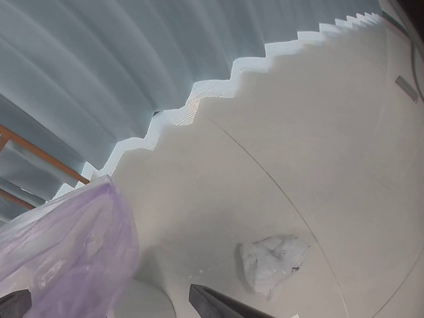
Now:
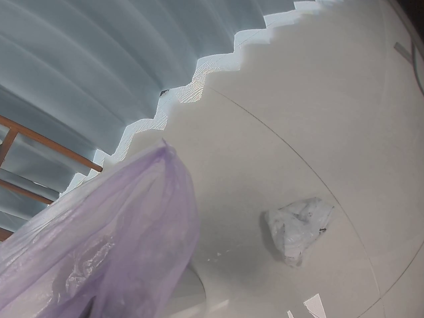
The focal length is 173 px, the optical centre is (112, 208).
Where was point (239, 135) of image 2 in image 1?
[224, 164]
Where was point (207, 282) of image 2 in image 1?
[179, 308]
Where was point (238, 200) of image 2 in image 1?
[216, 229]
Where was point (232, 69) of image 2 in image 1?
[226, 96]
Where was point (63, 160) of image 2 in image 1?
[51, 170]
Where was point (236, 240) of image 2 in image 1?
[211, 269]
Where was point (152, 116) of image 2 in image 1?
[142, 135]
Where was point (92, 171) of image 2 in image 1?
[79, 183]
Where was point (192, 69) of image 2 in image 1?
[186, 92]
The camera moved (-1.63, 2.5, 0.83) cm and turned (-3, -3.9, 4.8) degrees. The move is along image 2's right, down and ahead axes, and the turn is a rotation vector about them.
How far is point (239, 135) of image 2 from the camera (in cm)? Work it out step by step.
Match in image 1: (224, 164)
Lens distortion: too large to triangulate
Estimated depth ≈ 34.8 cm
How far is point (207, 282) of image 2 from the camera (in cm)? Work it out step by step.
Match in image 1: (179, 308)
Lens distortion: too large to triangulate
Estimated depth ≈ 31.0 cm
